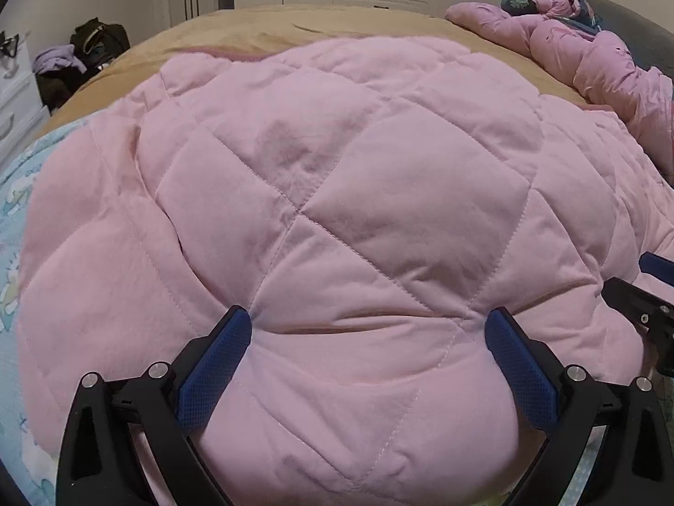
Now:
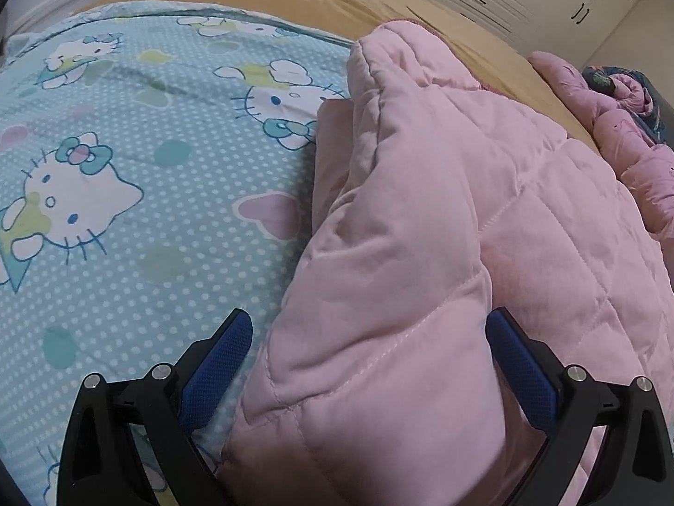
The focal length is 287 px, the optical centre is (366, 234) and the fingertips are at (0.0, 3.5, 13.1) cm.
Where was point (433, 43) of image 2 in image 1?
[184, 63]
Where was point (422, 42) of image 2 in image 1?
[170, 69]
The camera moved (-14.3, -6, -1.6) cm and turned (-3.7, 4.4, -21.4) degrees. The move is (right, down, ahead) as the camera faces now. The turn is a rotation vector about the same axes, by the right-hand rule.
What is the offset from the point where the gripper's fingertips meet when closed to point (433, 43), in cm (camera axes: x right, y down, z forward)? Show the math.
Same point in image 1: (184, 63)
Lens distortion: too large to triangulate
Depth by eye ≈ 15.1 cm
Right of the camera ≈ 4.3 cm
Down from the camera ≈ -12.3 cm
Offset = (right, down, depth) - fingertips = (4.3, -12.3, 15.1) - (0.0, 3.5, 13.1) = (4.3, -15.8, 2.0) cm
Would closing now pinch that exact spot? no
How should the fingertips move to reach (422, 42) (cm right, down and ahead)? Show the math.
Same point in image 1: (170, 69)
Lens distortion: too large to triangulate
Depth by eye ≈ 14.6 cm
Right of the camera ≈ 3.5 cm
Down from the camera ≈ -11.9 cm
Offset = (right, down, depth) - fingertips = (3.5, -11.9, 14.6) - (0.0, 3.5, 13.1) = (3.5, -15.4, 1.5) cm
Would closing now pinch that exact spot? no
